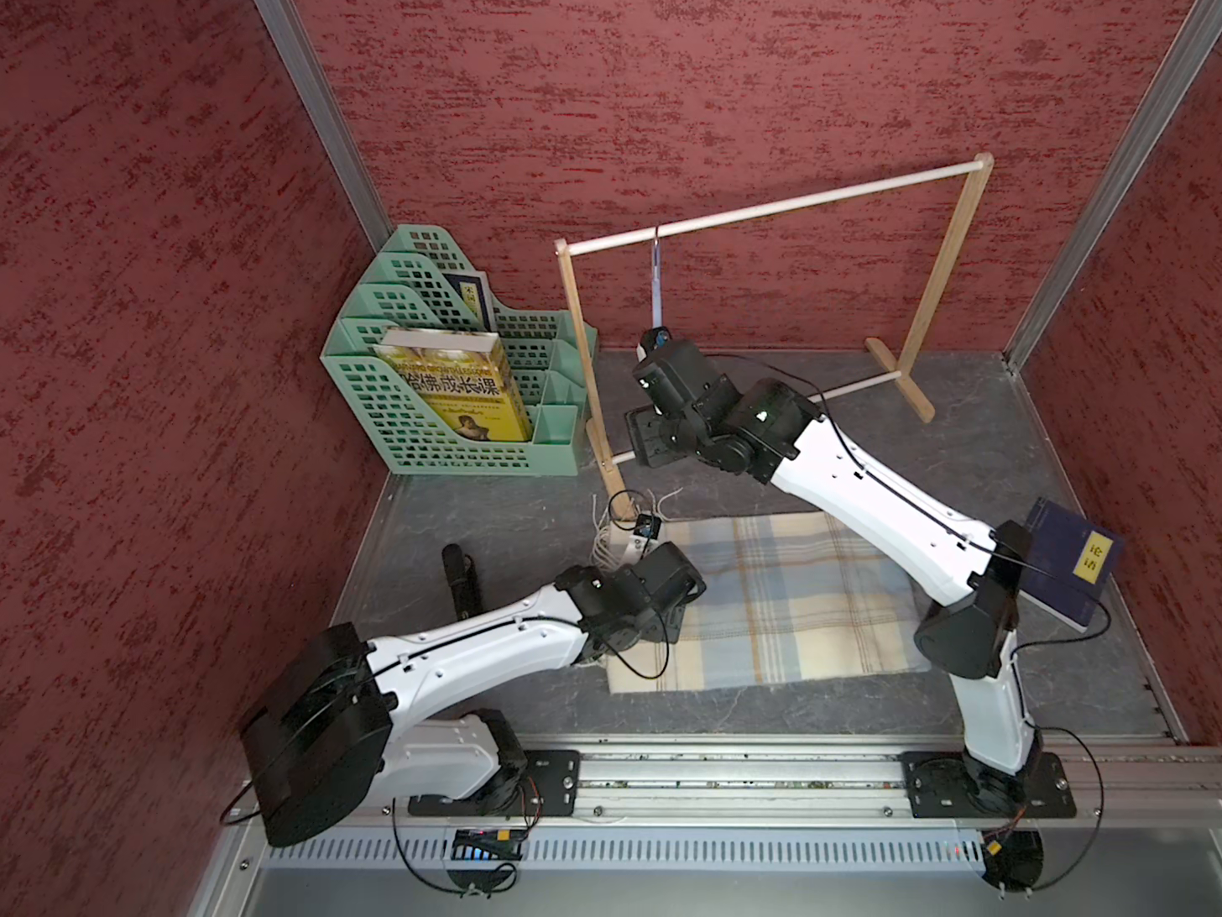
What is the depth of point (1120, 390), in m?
0.978
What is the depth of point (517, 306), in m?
1.188
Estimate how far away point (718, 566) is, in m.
0.924
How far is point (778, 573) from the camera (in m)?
0.917
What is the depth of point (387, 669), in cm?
44.5
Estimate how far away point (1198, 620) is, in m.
0.823
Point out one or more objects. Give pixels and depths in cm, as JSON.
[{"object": "wooden clothes rack", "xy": [907, 377], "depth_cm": 117.9}, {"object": "green plastic file organizer", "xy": [437, 376], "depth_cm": 89.6}, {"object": "dark book in organizer", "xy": [472, 288], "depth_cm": 110.4}, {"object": "aluminium base rail", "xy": [626, 787], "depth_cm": 76.9}]
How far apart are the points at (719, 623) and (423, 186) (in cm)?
83.0
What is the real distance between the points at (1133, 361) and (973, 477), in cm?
29.9
